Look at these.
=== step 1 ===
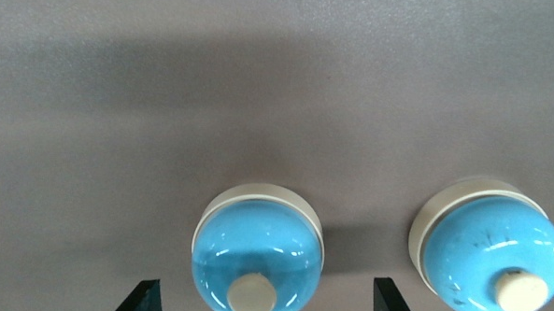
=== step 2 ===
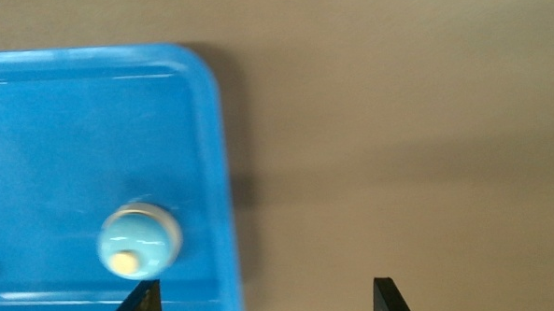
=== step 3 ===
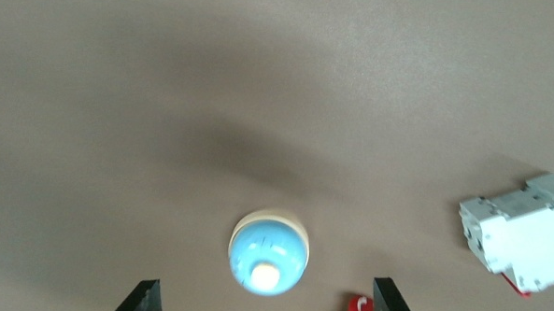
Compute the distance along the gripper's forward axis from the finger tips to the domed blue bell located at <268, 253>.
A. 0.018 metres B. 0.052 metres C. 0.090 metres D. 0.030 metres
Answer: C
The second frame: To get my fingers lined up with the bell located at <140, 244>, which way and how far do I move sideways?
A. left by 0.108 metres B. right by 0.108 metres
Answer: A
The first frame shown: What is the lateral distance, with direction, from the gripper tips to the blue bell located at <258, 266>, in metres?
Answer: Left by 0.002 metres
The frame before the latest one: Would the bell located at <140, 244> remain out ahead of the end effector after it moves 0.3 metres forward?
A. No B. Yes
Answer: A
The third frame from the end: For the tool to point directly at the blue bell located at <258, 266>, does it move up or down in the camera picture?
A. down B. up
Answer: B
